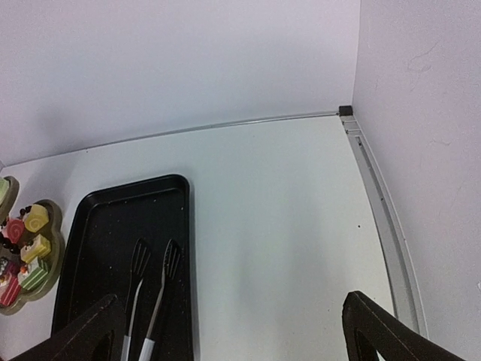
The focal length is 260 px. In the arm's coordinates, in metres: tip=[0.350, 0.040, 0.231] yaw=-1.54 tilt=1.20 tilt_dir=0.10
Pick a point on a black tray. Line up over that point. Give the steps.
Black tray: at (147, 210)
Where the gripper would land: (268, 350)
Error right in the image ~ -0.195 m
Error up in the image ~ 0.234 m
Image right, in the arm's axes = (cos(yaw), sin(yaw)) = (cos(-1.54), sin(-1.54)) = (0.031, -1.000)
Image up, in the arm's axes = (-sin(yaw), cos(yaw)) = (1.000, 0.031)
Move = error right * image right + error up * image up = -0.195 * (0.031, -1.000) + 0.234 * (1.000, 0.031) = (0.228, 0.202) m
Target = tip + move = (0.350, 0.040) + (0.228, 0.202) = (0.578, 0.242) m
Distance to move = sqrt(0.228**2 + 0.202**2) = 0.305 m
Lined up to begin with (within 0.02 m)? 0.305 >= 0.02, so no
